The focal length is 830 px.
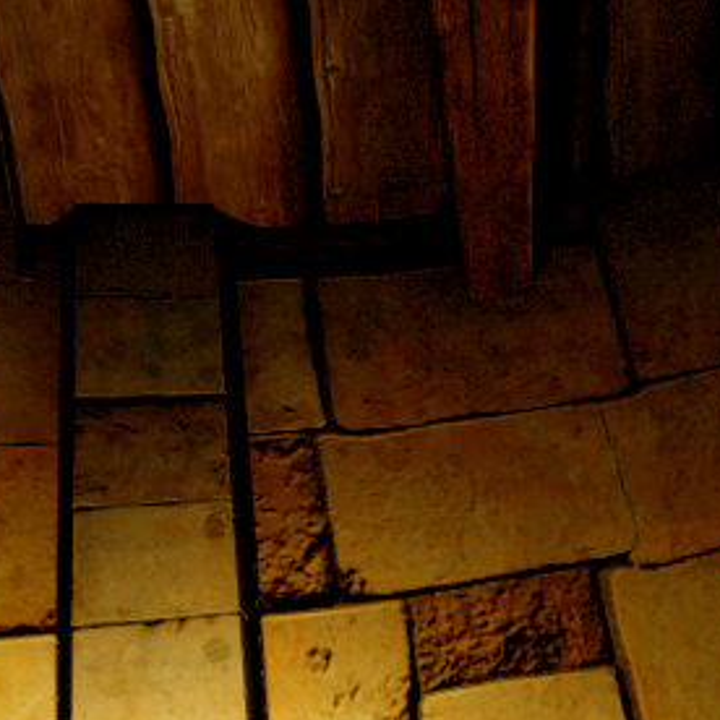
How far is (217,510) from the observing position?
2.55m

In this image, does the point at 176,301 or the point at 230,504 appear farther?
the point at 176,301

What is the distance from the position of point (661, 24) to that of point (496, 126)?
0.73 meters

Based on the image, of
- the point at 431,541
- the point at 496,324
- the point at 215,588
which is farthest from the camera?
the point at 496,324

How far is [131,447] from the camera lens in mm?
2626

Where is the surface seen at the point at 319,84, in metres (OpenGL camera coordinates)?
(-0.11, 0.81, -2.75)

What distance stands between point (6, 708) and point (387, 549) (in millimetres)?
1192

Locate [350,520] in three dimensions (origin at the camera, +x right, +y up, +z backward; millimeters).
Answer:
(-24, -538, -2686)

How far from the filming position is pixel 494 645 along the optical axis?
2462 mm

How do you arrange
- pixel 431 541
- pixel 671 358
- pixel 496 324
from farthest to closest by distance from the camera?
1. pixel 496 324
2. pixel 671 358
3. pixel 431 541

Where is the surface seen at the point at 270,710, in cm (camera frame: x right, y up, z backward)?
(-27, -105, -237)

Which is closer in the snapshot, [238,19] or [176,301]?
[238,19]

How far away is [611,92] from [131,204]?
5.50 ft

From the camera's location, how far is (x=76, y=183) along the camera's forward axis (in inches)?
118

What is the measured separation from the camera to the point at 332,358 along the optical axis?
300 cm

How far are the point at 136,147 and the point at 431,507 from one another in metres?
1.50

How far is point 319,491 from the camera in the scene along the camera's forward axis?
2.74 meters

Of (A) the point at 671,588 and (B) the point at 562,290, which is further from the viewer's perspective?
(B) the point at 562,290

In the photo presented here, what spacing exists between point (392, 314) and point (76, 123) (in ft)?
3.83

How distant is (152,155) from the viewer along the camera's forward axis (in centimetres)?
293

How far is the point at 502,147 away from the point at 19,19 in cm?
134

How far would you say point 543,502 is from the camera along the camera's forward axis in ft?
8.80

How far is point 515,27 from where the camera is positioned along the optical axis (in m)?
2.12
